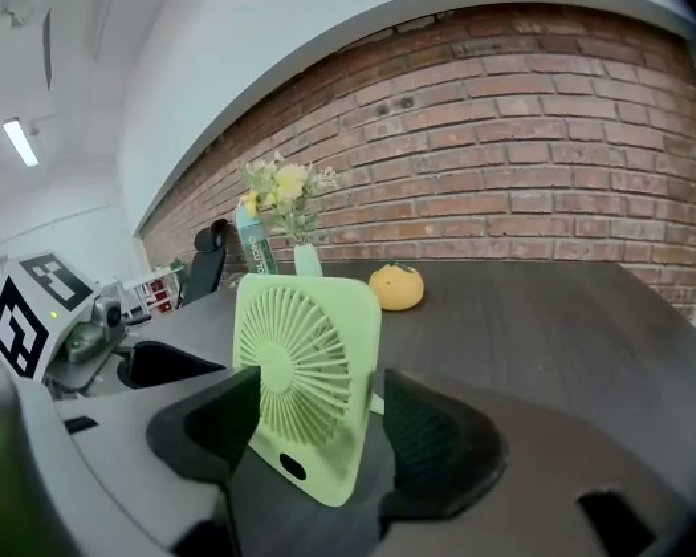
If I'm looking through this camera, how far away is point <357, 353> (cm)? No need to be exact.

Estimated at 10 centimeters.

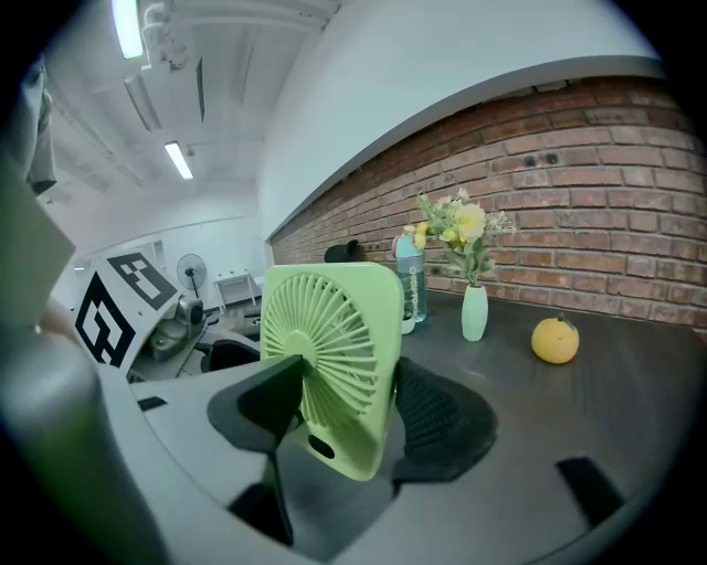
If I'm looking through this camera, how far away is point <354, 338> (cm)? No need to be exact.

Estimated at 9 centimeters.

